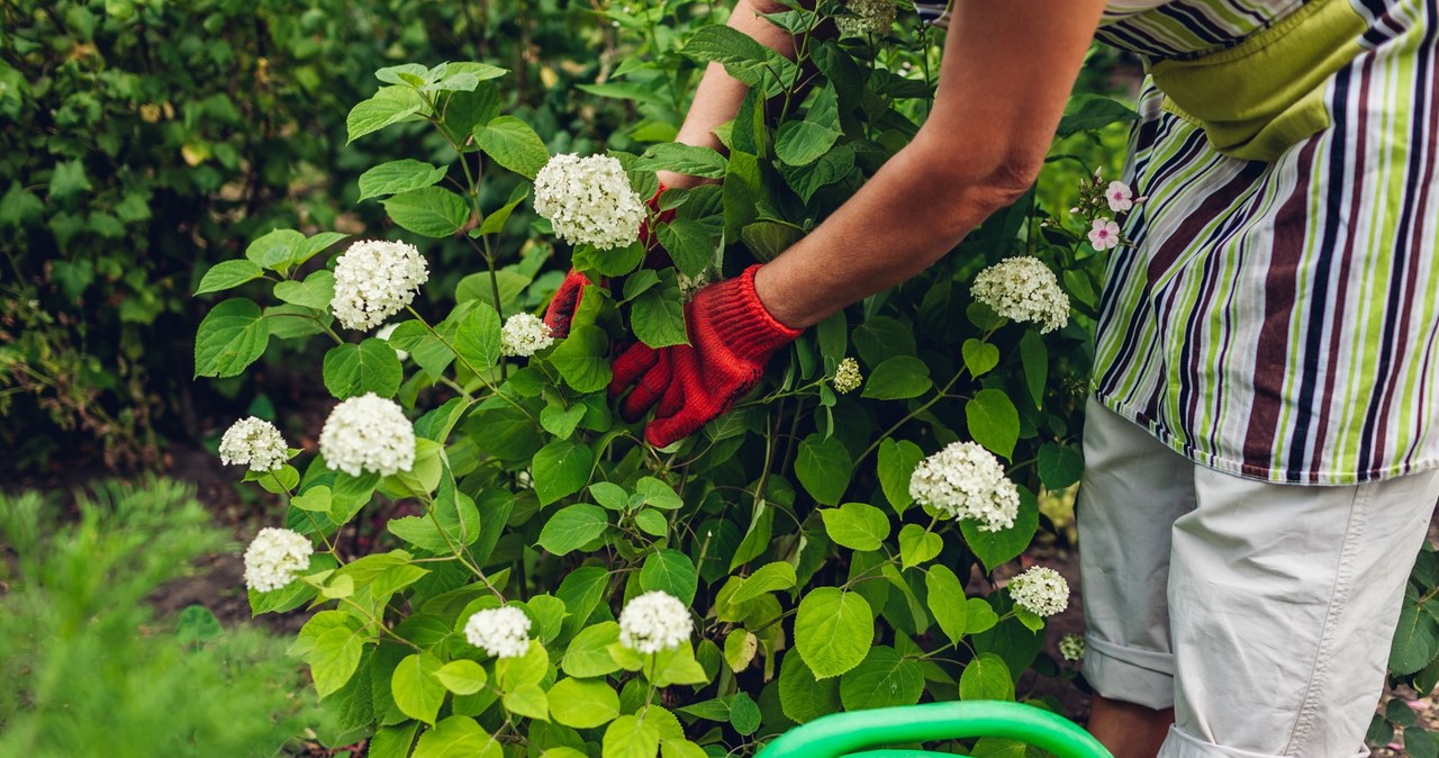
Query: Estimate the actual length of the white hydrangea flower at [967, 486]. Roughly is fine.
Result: Best guess, 0.1 metres.
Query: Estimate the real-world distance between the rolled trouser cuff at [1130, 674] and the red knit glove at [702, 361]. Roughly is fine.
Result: approx 0.6 metres
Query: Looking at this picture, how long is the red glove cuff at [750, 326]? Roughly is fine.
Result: 0.1 metres, roughly.
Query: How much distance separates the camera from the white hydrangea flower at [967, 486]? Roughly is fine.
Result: I'd estimate 1.4 metres.
